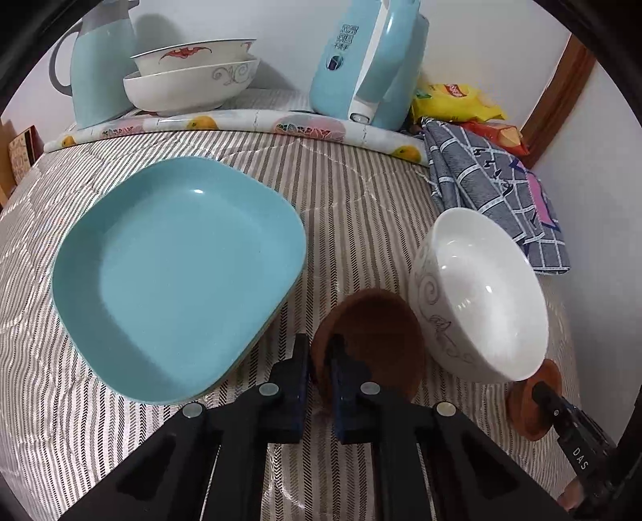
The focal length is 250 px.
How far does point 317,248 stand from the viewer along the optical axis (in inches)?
7.07

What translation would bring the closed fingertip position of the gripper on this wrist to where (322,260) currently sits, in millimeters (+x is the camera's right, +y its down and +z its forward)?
(4, -48, 45)

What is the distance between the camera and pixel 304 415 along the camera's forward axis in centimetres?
7.0

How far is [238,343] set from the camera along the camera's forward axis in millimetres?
120

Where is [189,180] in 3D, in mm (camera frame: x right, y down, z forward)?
(-91, -71, 151)

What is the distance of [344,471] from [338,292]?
0.12 m

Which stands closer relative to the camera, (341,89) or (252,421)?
(252,421)

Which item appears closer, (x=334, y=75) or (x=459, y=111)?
(x=334, y=75)

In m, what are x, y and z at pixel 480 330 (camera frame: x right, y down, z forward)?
(0.128, 0.040, 0.159)

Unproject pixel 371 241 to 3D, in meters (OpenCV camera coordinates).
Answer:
(0.044, -0.030, 0.194)

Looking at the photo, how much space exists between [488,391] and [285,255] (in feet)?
0.62

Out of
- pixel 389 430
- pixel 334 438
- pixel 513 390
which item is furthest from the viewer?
pixel 513 390

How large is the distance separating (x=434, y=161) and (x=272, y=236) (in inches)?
8.63

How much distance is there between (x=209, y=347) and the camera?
0.12 m

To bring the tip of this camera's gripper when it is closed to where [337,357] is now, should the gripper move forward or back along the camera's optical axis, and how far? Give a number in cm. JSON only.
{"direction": "back", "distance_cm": 3.5}

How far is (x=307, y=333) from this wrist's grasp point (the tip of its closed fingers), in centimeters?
1.8

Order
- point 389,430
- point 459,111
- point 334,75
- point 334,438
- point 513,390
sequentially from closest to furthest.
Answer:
point 389,430, point 334,438, point 513,390, point 334,75, point 459,111

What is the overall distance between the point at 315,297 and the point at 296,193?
9.8 cm

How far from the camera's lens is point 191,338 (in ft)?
0.39

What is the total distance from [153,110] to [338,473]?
396mm

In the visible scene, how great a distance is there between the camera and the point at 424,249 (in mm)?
132

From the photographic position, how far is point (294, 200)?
7.88 inches

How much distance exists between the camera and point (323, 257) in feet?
0.58

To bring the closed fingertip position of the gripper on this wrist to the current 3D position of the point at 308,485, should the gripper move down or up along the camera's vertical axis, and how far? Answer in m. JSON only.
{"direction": "down", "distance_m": 0.080}

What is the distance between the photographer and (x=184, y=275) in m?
0.13

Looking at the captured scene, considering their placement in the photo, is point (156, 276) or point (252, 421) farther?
point (156, 276)

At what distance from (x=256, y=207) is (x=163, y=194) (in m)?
0.07
